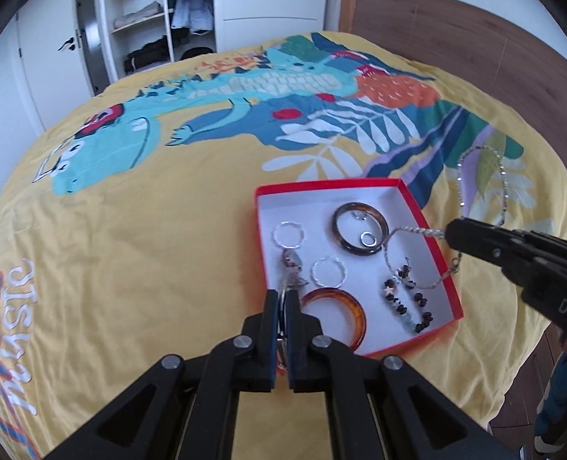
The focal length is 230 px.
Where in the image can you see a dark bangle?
(361, 229)

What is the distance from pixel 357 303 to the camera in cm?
22.0

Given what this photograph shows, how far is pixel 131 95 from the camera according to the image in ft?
1.911

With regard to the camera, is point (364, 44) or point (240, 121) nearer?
point (240, 121)

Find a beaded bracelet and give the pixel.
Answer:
(406, 302)

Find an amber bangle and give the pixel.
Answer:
(337, 315)

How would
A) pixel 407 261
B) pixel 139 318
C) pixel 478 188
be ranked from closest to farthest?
pixel 139 318, pixel 407 261, pixel 478 188

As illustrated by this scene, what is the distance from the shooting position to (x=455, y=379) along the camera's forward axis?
0.165m

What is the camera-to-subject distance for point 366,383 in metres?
0.062

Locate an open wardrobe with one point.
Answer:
(146, 31)

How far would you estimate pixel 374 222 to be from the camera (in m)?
0.292

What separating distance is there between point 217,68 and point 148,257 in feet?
2.605

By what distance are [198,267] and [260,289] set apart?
76mm

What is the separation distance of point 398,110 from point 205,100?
0.479 meters

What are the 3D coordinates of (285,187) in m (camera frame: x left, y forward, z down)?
(-0.003, 0.279, -0.051)

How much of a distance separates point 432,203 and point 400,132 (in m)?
0.204

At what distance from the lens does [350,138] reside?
1.290ft

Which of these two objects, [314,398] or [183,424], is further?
[314,398]

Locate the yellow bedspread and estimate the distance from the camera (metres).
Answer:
[154,216], 0.287 metres

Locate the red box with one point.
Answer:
(425, 218)

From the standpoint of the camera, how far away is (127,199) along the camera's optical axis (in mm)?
303

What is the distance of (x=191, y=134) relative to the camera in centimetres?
40.1

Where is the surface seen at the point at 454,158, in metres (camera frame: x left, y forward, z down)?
(-0.355, 0.371, -0.152)
